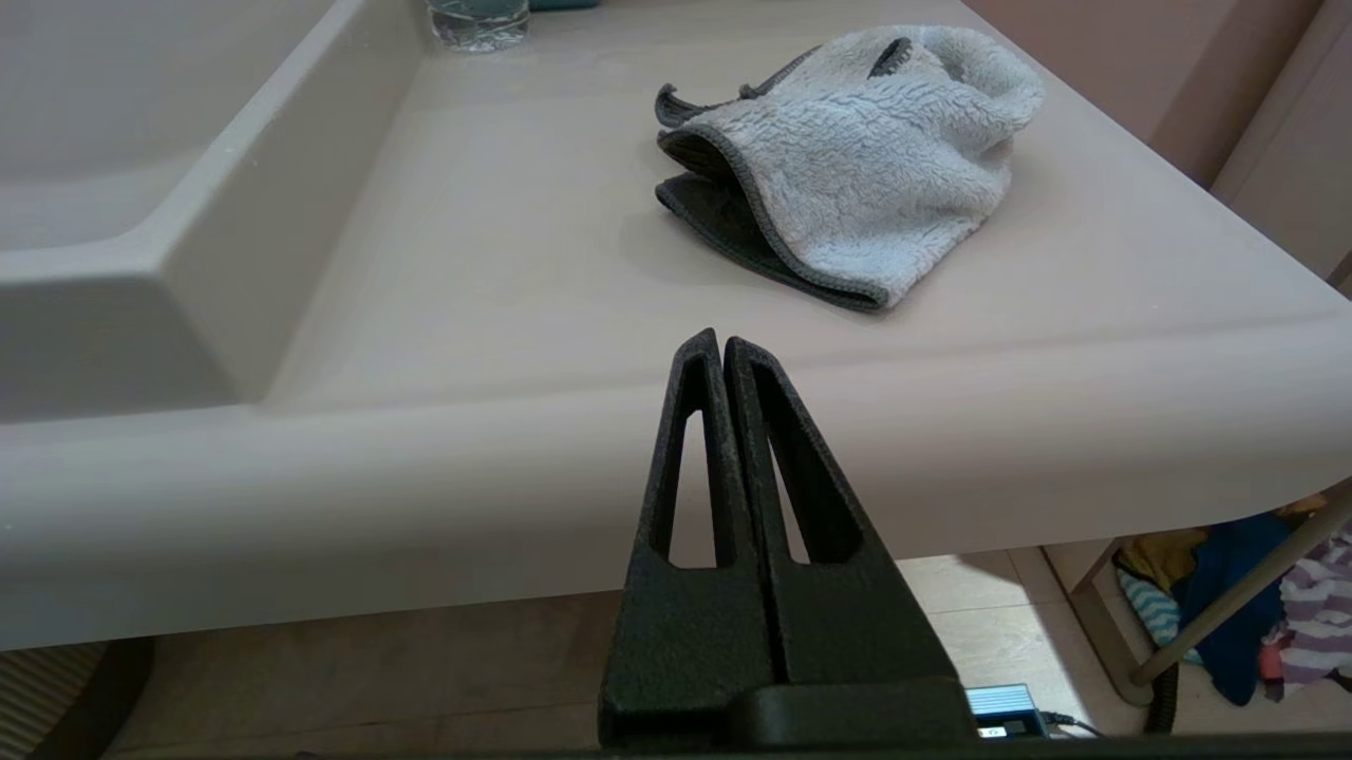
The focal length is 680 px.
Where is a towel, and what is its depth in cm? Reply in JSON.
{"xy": [847, 165], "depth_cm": 24.2}
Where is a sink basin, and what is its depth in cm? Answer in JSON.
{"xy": [199, 112], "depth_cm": 43.8}
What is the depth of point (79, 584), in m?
0.211
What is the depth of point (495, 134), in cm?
35.8
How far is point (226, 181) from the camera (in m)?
0.223
